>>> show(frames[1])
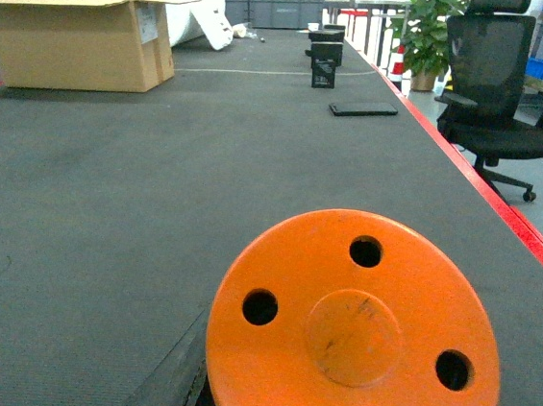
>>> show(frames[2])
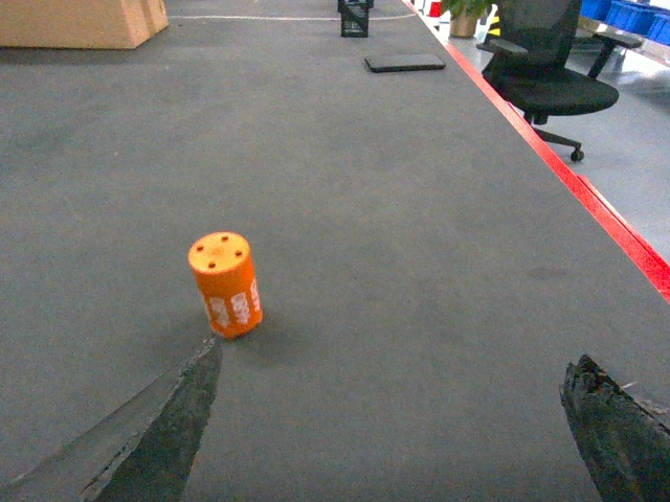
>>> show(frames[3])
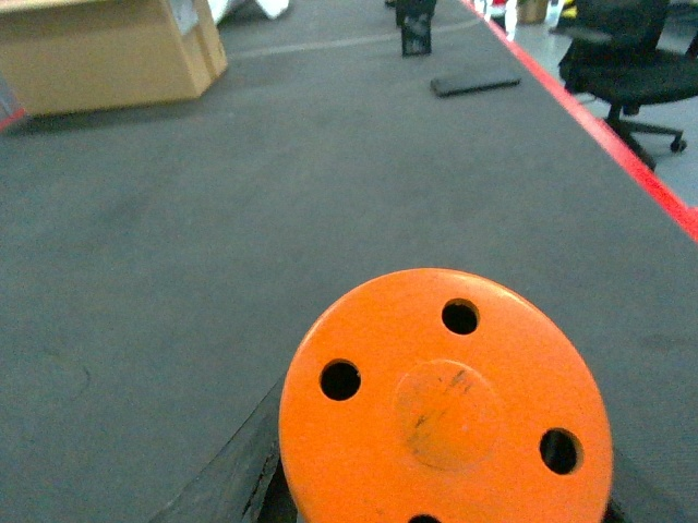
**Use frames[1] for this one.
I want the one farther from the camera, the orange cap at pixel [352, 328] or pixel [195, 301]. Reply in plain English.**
That would be pixel [195, 301].

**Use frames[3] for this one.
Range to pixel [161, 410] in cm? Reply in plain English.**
It's roughly 39.0 cm from the lens.

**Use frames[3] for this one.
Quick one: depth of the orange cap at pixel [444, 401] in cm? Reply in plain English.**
6.4 cm, roughly.

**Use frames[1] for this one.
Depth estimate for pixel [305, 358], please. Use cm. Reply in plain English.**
Approximately 6.7 cm.

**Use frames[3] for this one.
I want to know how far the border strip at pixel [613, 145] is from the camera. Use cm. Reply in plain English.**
It's roughly 66.1 cm from the lens.

